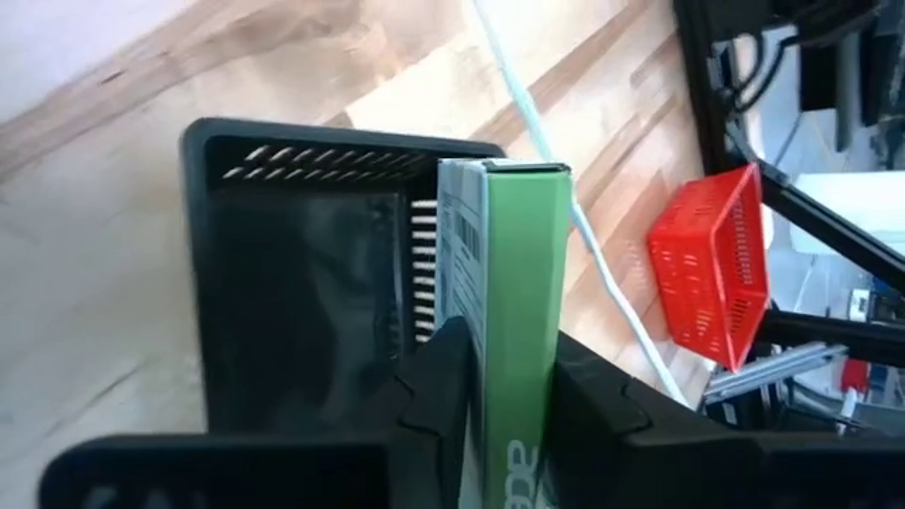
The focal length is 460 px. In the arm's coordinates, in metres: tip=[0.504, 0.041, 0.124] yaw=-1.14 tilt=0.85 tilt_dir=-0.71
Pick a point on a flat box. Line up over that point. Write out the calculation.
Flat box: at (512, 306)
Where the gripper would land: (296, 302)
Error right in the image: about -0.028 m (measured parallel to the ground, though from here the point appears right of the landing spot)
Error up in the image: about 0.014 m
Image right, in the arm's axes = (cos(yaw), sin(yaw)) = (cos(-1.14), sin(-1.14)) = (0.418, -0.909)
Image up, in the arm's axes = (-sin(yaw), cos(yaw)) = (0.909, 0.418)
Move = error right * image right + error up * image up = -0.028 * (0.418, -0.909) + 0.014 * (0.909, 0.418) = (0.001, 0.031) m
Target = tip + move = (0.504, 0.041) + (0.001, 0.031) = (0.505, 0.072) m
Distance to move = sqrt(0.001^2 + 0.031^2) = 0.031 m
Lined up already (within 0.02 m)? 0.031 >= 0.02, so no
